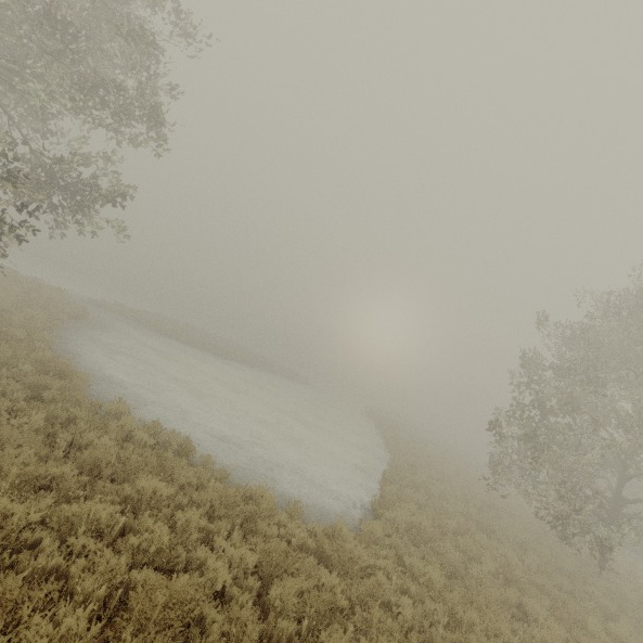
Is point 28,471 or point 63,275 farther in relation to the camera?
point 63,275

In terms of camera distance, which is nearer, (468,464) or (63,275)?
(468,464)

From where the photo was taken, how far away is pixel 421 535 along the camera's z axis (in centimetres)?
1039

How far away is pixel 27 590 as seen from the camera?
3.86 meters

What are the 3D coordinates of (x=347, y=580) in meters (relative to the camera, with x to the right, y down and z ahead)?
(0.49, 4.75, 6.50)

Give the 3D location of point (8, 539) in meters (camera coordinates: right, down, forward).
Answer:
(-3.91, 2.72, 4.56)

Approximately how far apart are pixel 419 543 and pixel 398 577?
2.91 m

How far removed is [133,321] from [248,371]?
11614 millimetres

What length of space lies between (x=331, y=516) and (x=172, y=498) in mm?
4875

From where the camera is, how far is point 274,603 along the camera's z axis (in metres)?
5.30

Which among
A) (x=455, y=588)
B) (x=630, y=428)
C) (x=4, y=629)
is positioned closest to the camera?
(x=4, y=629)

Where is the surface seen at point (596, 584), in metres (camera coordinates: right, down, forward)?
(9.88, 9.43, 12.41)

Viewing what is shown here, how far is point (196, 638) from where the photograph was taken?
4338mm

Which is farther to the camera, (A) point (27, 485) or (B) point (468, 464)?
(B) point (468, 464)

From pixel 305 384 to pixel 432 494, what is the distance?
1317 inches

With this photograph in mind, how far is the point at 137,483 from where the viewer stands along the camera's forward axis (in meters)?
6.43

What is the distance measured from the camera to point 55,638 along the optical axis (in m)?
3.43

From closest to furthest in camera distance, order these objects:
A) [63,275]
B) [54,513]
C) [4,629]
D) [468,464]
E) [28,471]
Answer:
1. [4,629]
2. [54,513]
3. [28,471]
4. [468,464]
5. [63,275]

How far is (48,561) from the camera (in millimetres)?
4367

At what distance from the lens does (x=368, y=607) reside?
20.1 ft

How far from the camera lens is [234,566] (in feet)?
18.9

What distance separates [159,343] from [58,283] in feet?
62.0

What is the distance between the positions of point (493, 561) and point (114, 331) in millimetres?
24111
